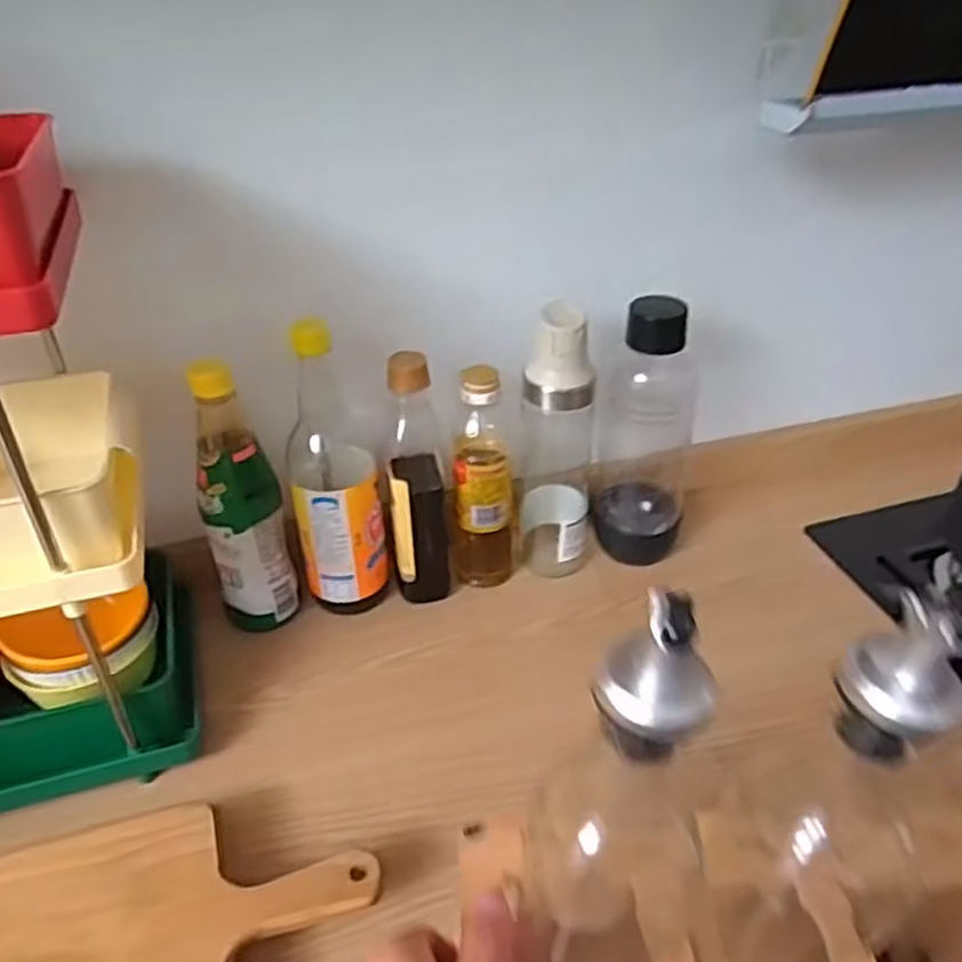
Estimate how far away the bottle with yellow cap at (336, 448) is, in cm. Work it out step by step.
Endpoints: (309, 317), (353, 613)
Physical size ~ 26.6 cm
Size in pixels = sqrt((353 - 309)**2 + (613 - 317)**2) = 299 px
Focal length ~ 820 px
Distance = focal length * physical size / size in pixels = 820 * 26.6 / 299 = 72.9 cm
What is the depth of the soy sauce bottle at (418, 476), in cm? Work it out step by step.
Endpoints: (405, 350), (424, 604)
Physical size ~ 23.3 cm
Size in pixels = sqrt((424 - 405)**2 + (604 - 350)**2) = 255 px
Distance = focal length * physical size / size in pixels = 820 * 23.3 / 255 = 74.9 cm
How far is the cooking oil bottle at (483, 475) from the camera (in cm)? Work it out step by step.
Endpoints: (477, 364), (488, 587)
Physical size ~ 20.8 cm
Size in pixels = sqrt((488 - 477)**2 + (587 - 364)**2) = 223 px
Distance = focal length * physical size / size in pixels = 820 * 20.8 / 223 = 76.5 cm
